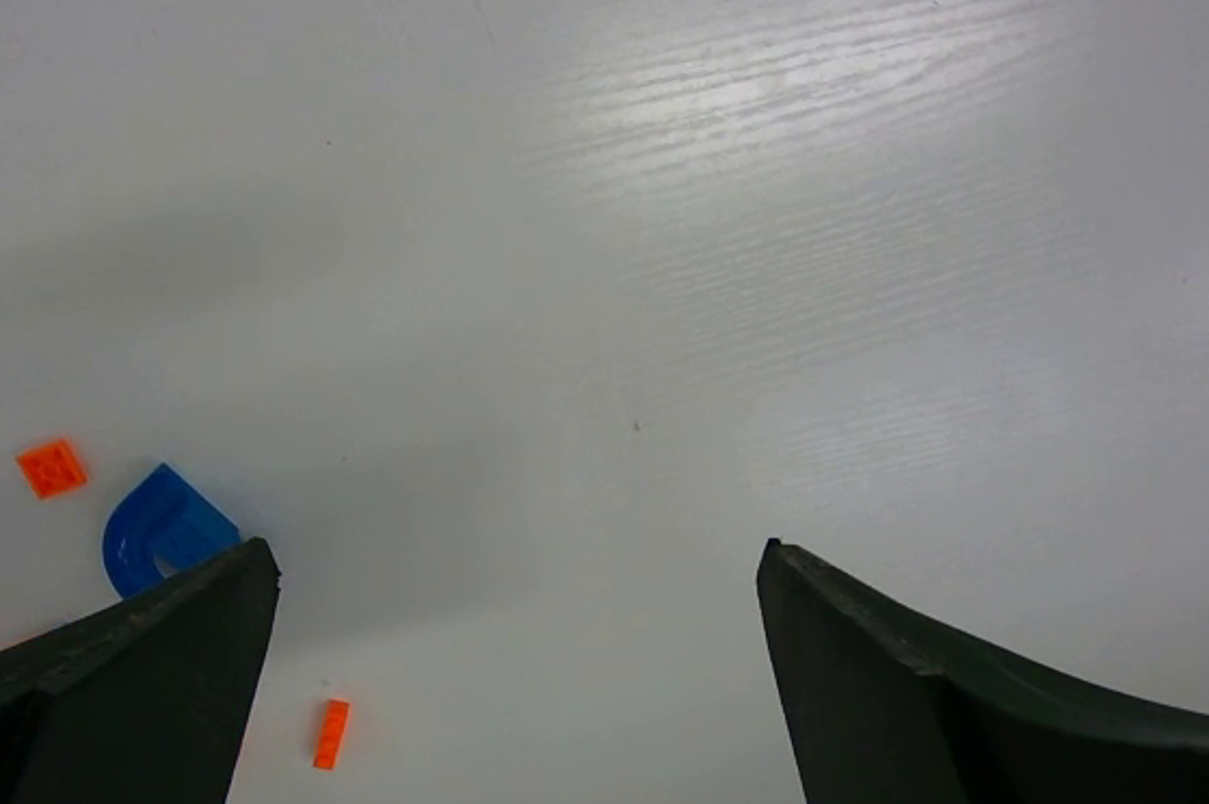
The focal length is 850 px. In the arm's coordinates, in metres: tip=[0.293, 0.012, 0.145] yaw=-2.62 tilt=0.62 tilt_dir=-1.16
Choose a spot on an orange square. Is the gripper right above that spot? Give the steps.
Orange square: at (52, 465)
Going straight down, the gripper lands at: (497, 409)
Gap right in the image ≈ -0.146 m
Gap up in the image ≈ -0.014 m
Image right, in the arm's axes = (cos(yaw), sin(yaw)) = (cos(-2.62), sin(-2.62)) = (-0.867, -0.498)
Image up, in the arm's axes = (-sin(yaw), cos(yaw)) = (0.498, -0.867)
Move = gap right * image right + gap up * image up = -0.146 * (-0.867, -0.498) + (-0.014) * (0.498, -0.867) = (0.120, 0.085) m
New position = tip + move = (0.293, 0.012) + (0.120, 0.085) = (0.413, 0.097) m
Distance to move = sqrt(0.120^2 + 0.085^2) = 0.147 m
Lined up (within 0.02 m)? 0.147 >= 0.02, so no
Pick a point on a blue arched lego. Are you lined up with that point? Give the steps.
Blue arched lego: at (154, 530)
Going straight down, the gripper lands at: (497, 409)
Gap right in the image ≈ -0.112 m
Gap up in the image ≈ -0.035 m
Image right, in the arm's axes = (cos(yaw), sin(yaw)) = (cos(-2.62), sin(-2.62)) = (-0.867, -0.498)
Image up, in the arm's axes = (-sin(yaw), cos(yaw)) = (0.498, -0.867)
Move = gap right * image right + gap up * image up = -0.112 * (-0.867, -0.498) + (-0.035) * (0.498, -0.867) = (0.080, 0.086) m
New position = tip + move = (0.293, 0.012) + (0.080, 0.086) = (0.373, 0.098) m
Distance to move = sqrt(0.080^2 + 0.086^2) = 0.117 m
Lined up (within 0.02 m)? 0.117 >= 0.02, so no
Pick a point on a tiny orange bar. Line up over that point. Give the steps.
Tiny orange bar: at (329, 733)
Going straight down, the gripper lands at: (497, 409)
Gap right in the image ≈ -0.065 m
Gap up in the image ≈ -0.119 m
Image right, in the arm's axes = (cos(yaw), sin(yaw)) = (cos(-2.62), sin(-2.62)) = (-0.867, -0.498)
Image up, in the arm's axes = (-sin(yaw), cos(yaw)) = (0.498, -0.867)
Move = gap right * image right + gap up * image up = -0.065 * (-0.867, -0.498) + (-0.119) * (0.498, -0.867) = (-0.003, 0.136) m
New position = tip + move = (0.293, 0.012) + (-0.003, 0.136) = (0.290, 0.148) m
Distance to move = sqrt((-0.003)^2 + 0.136^2) = 0.136 m
Lined up to begin with (within 0.02 m)? 0.136 >= 0.02, so no
